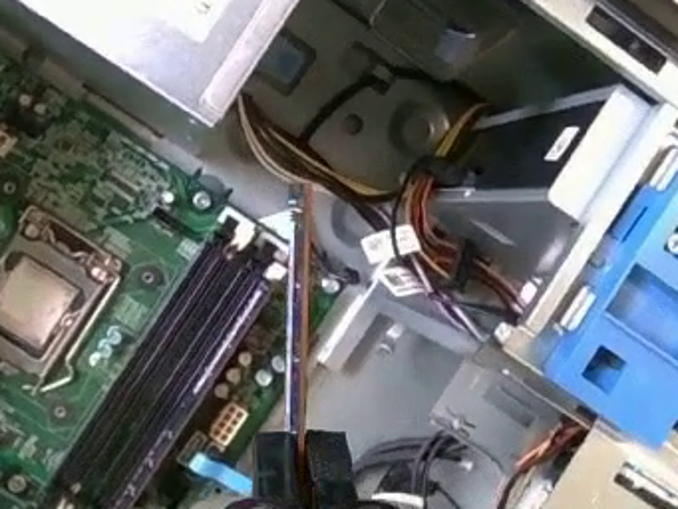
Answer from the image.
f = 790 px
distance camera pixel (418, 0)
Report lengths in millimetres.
Roughly 232mm.
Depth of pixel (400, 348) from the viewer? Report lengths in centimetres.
Roughly 40.4cm.
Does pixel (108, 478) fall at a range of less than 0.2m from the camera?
No.
